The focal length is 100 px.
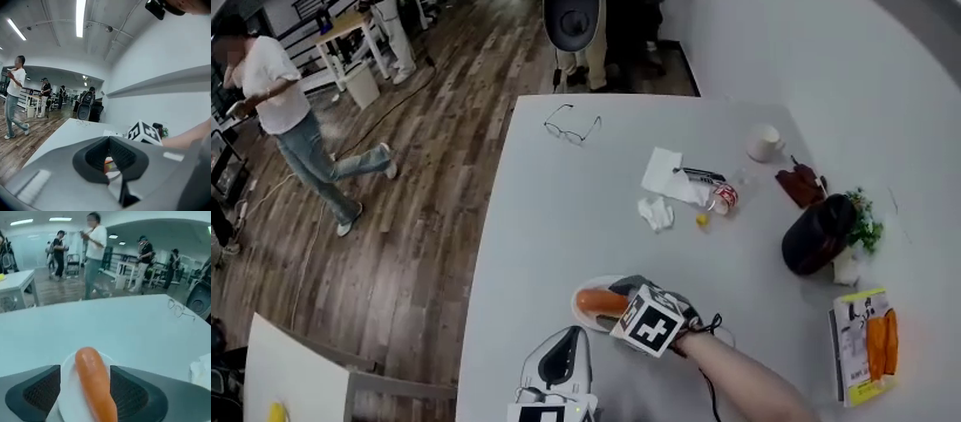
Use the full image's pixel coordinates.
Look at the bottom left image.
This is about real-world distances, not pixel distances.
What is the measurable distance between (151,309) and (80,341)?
36.1 centimetres

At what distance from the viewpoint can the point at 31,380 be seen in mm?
53

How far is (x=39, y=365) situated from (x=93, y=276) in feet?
5.302

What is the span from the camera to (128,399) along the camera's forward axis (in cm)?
7.3

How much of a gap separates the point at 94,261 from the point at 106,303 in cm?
126.1

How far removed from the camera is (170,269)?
3.478 metres

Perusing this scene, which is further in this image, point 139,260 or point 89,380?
point 139,260

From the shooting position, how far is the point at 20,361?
0.493 ft

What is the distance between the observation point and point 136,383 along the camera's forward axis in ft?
0.222

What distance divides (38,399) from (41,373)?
0.92 inches

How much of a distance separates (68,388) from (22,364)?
0.381 feet

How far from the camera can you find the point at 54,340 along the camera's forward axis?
0.219 metres

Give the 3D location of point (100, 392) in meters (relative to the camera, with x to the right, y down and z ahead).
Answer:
(-0.003, 0.115, 0.124)

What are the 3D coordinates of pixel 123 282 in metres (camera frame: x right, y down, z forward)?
(0.535, -0.964, 2.711)

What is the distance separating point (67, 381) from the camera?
154mm

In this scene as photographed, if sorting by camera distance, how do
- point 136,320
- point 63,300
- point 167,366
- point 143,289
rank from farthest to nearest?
point 143,289 → point 63,300 → point 136,320 → point 167,366

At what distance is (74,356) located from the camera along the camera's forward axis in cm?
19.6

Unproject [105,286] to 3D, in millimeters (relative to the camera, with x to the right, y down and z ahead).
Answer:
(6, -903, 2839)

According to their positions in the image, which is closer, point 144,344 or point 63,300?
point 144,344

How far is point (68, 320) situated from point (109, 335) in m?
0.134

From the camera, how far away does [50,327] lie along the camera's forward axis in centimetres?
25.2

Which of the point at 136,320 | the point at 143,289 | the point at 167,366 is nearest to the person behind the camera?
the point at 167,366

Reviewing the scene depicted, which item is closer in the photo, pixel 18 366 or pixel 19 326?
pixel 18 366
